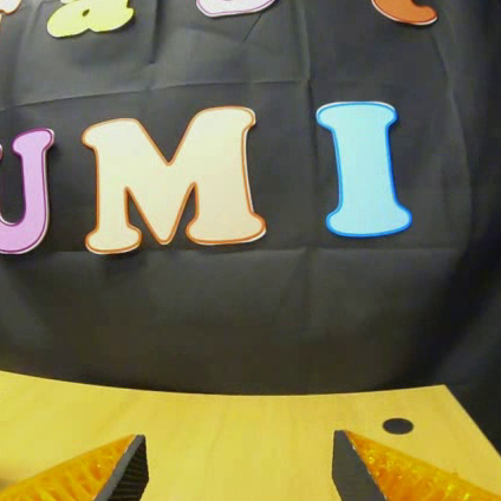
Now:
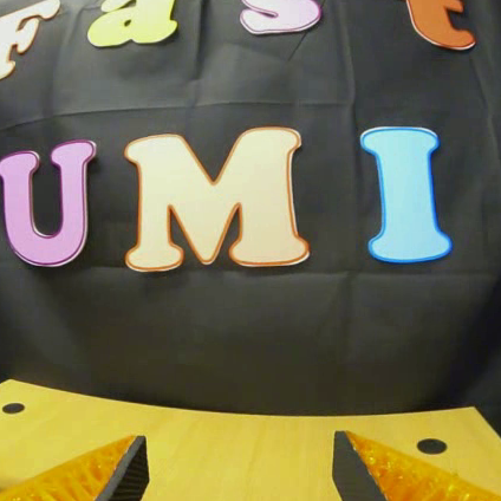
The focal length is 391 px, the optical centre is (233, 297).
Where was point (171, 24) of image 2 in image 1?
[128, 11]
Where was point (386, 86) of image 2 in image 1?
[343, 63]
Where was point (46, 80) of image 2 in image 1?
[7, 72]
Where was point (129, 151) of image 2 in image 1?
[86, 137]
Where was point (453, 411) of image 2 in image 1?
[422, 390]
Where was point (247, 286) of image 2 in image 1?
[206, 265]
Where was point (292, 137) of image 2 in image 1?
[246, 115]
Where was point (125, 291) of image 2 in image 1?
[87, 274]
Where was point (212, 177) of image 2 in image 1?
[167, 158]
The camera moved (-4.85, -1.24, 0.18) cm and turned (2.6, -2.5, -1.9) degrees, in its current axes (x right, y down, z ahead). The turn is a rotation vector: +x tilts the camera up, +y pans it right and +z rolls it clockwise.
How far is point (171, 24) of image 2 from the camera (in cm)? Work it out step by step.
In image 1: (128, 11)
Lens distortion: too large to triangulate
Depth ≈ 74.8 cm
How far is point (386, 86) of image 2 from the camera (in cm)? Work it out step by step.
In image 1: (343, 63)
Lens distortion: too large to triangulate
Depth ≈ 67.8 cm
